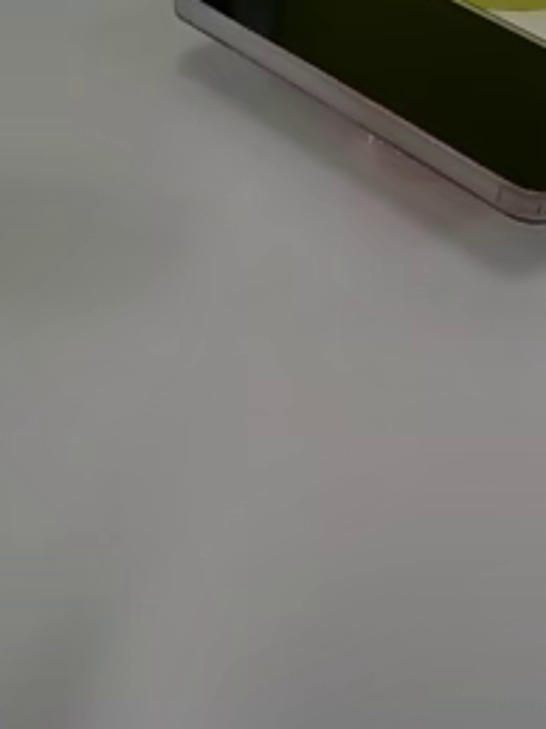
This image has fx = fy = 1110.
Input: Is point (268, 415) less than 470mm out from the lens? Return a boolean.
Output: true
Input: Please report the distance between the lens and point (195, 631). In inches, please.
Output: 9.4in
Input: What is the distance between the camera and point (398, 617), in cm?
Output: 24.3cm
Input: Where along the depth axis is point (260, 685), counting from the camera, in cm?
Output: 23.0cm
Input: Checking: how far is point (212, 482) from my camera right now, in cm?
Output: 26.7cm
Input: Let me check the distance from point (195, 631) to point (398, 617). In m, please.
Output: 0.043m
